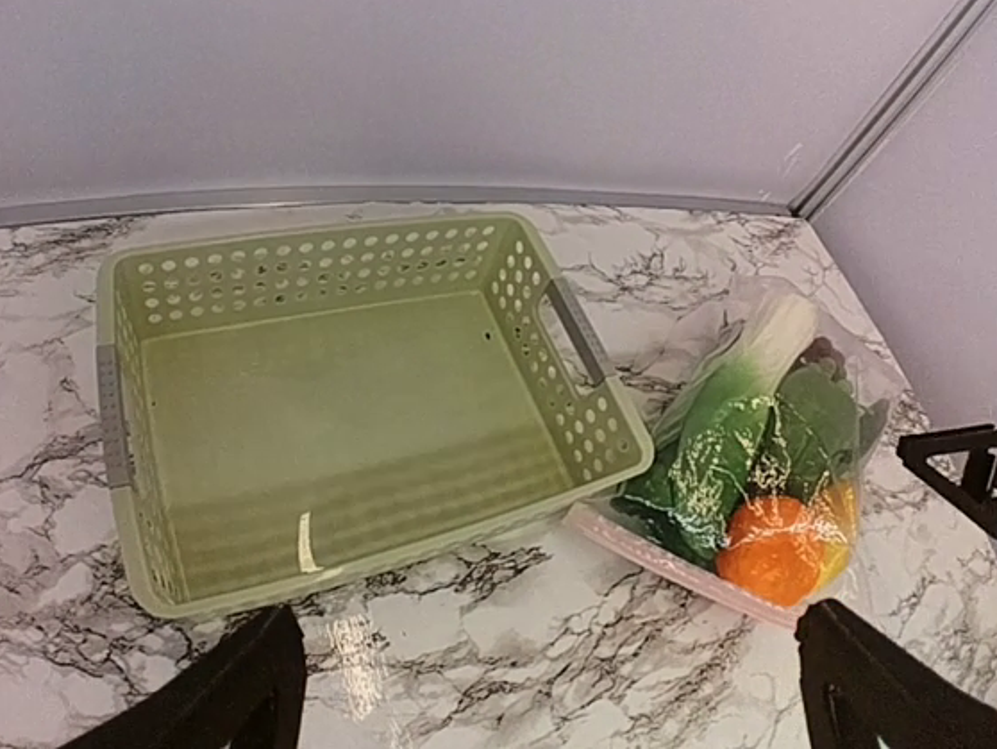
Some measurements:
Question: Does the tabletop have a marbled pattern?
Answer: Yes, the tabletop is white with dark marble-like veins.

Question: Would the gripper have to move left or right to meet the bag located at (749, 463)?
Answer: Right

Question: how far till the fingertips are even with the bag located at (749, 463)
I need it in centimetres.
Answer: 25.2 centimeters

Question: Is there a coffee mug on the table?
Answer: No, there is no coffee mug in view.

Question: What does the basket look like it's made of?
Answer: Green plastic with grey handles

